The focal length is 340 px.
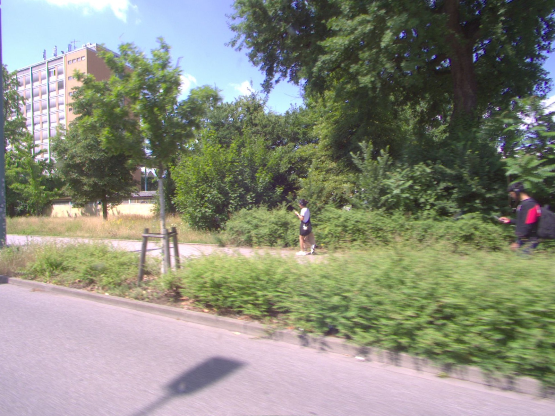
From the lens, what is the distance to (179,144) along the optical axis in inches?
249

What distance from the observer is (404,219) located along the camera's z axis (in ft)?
31.4

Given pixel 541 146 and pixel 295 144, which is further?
pixel 295 144

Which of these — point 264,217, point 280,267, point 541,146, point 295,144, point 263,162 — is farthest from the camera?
point 295,144

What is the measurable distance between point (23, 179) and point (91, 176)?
1533 centimetres

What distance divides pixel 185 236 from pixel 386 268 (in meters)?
11.5

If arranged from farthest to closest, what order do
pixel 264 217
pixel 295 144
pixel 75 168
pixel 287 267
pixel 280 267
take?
1. pixel 75 168
2. pixel 295 144
3. pixel 264 217
4. pixel 287 267
5. pixel 280 267

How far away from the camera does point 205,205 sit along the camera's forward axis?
16711 millimetres

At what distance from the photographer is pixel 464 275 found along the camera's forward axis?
3985 mm

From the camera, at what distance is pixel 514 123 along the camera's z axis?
27.2 feet

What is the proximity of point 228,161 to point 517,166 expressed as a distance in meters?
12.1

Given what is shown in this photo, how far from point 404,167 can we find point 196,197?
1030 cm

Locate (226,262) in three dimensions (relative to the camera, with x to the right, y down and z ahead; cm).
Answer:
(-91, 93, 601)

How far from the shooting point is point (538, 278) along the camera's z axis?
357 centimetres

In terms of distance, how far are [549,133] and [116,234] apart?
17.4 m

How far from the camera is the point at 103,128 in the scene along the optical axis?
20.3ft

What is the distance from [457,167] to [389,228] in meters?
3.09

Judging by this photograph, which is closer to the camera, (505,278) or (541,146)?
(505,278)

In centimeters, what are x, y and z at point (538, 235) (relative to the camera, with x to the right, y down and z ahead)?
(388, 39, 513)

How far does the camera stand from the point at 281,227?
39.0 feet

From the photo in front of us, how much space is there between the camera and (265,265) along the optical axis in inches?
196

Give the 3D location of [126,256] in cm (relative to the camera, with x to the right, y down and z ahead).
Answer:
(-348, 108, 777)

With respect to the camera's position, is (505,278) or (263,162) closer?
(505,278)
